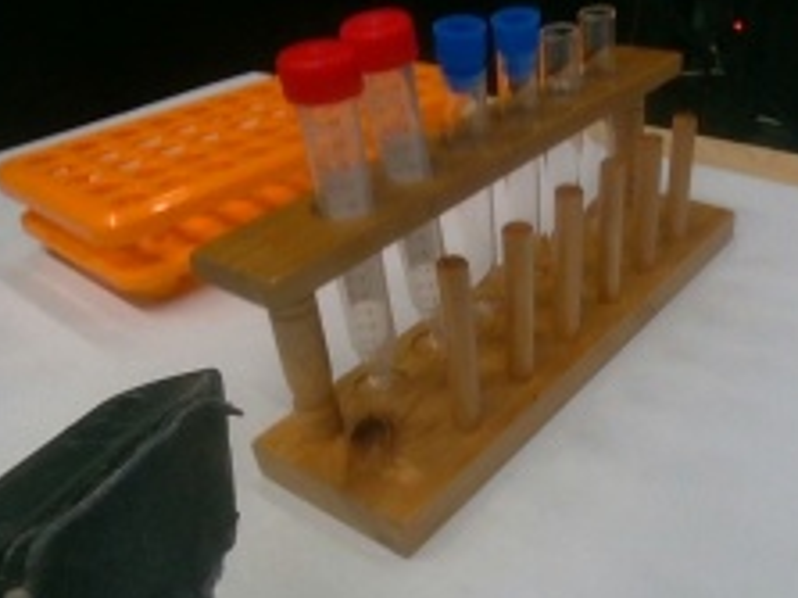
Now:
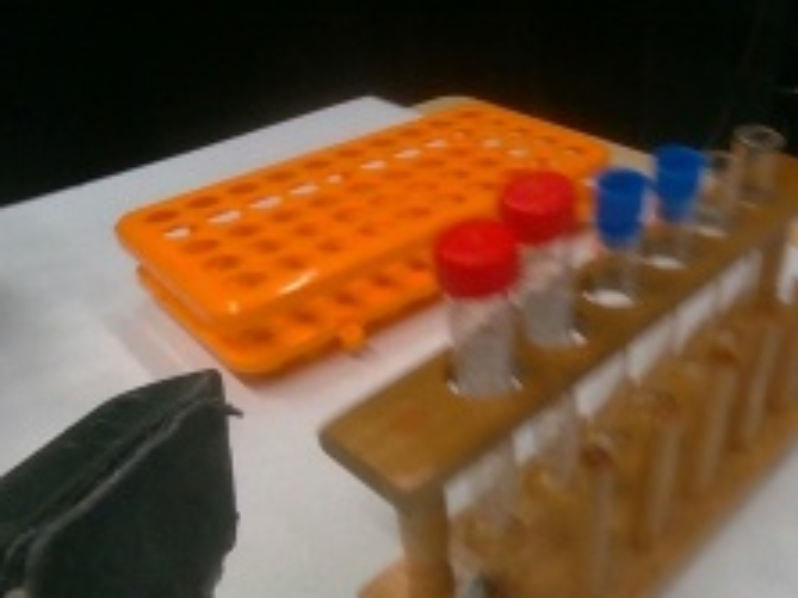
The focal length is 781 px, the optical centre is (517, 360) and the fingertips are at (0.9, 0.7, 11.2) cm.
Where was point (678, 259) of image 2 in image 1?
[526, 114]
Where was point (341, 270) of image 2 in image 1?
[217, 188]
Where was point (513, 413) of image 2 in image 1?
[376, 230]
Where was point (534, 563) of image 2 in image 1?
[419, 402]
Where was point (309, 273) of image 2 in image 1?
[185, 191]
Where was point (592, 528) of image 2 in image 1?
[462, 350]
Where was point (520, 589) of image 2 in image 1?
[406, 421]
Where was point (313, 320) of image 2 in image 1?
[197, 241]
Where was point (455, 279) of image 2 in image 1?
[299, 87]
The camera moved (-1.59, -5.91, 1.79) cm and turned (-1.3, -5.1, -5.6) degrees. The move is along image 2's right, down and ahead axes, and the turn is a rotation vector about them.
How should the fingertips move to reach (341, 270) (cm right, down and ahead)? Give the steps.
Match in image 1: (217, 188)
Lens distortion: small
Corrected for the turn = (217, 188) rotated by (1.3, 5.1, 5.6) degrees = (311, 150)
Shift in y = 150 - 270 = -120 px
Pixels from centre = 150 - 360 = -210 px
Depth = (focal length * move down - pixels from centre * move ahead) / shift = (781 * (-5.91) - (-210) * 1.79) / (-120) = (-4615.71 - (-375.9)) / (-120) = -4239.81 / (-120) = 35.3 cm
Right of the camera = (x - centre x) * depth / focal length = (341 - 517) * 35.3 / 781 = -8.0 cm
Down from the camera = (y - centre y) * depth / focal length = (270 - 360) * 35.3 / 781 = -4.1 cm
Offset = (right, down, depth) - fingertips = (-8.0, -4.1, 35.3) - (0.9, 0.7, 11.2) = (-8.9, -4.8, 24.1) cm
Is that point where the fingertips would close? no
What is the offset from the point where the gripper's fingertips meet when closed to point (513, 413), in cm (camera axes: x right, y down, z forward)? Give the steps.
Match in image 1: (376, 230)
Lens distortion: small
Corrected for the turn = (376, 230) rotated by (1.3, 5.1, 5.6) degrees = (460, 204)
Shift in y = 204 - 413 = -209 px
Pixels from centre = 204 - 360 = -156 px
Depth = (focal length * move down - pixels from centre * move ahead) / shift = (781 * (-5.91) - (-156) * 1.79) / (-209) = (-4615.71 - (-279.24)) / (-209) = -4336.47 / (-209) = 20.7 cm
Right of the camera = (x - centre x) * depth / focal length = (513 - 517) * 20.7 / 781 = -0.1 cm
Down from the camera = (y - centre y) * depth / focal length = (413 - 360) * 20.7 / 781 = 1.4 cm
Offset = (right, down, depth) - fingertips = (-0.1, 1.4, 20.7) - (0.9, 0.7, 11.2) = (-1.0, 0.7, 9.5) cm
Is that point where the fingertips would close? no
